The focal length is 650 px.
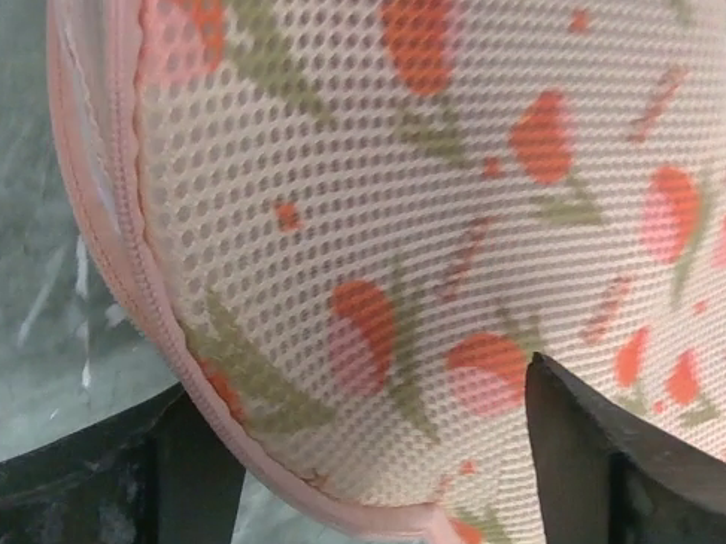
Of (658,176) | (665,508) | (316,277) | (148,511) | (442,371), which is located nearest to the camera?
(665,508)

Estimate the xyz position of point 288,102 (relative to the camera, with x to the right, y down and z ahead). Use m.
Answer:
(-0.012, -0.028, 0.108)

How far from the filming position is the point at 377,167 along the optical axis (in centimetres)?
12.1

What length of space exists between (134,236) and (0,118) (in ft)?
0.192

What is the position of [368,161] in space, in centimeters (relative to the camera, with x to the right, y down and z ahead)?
(0.1, -2.0, 12.0)

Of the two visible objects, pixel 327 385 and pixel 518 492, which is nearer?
pixel 327 385

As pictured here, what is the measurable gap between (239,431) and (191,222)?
0.038 m

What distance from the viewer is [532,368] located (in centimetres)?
13.5

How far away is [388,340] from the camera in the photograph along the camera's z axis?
0.435ft

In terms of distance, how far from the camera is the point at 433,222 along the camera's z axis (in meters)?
0.132

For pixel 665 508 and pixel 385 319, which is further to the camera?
pixel 385 319

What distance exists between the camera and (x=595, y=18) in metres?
0.140

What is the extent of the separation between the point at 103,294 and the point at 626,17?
138mm

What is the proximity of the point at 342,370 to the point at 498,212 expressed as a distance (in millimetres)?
49

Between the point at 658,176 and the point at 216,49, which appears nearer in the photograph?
the point at 216,49

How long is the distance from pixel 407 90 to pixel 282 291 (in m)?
0.044

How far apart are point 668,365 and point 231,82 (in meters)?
0.169

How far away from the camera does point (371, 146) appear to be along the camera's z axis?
120mm

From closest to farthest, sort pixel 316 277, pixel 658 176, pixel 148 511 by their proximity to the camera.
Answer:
pixel 148 511 → pixel 316 277 → pixel 658 176

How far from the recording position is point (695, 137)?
170mm

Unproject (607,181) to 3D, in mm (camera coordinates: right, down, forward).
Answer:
(61, -23, 156)

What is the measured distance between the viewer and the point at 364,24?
0.112 metres

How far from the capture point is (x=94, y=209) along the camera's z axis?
0.340 feet
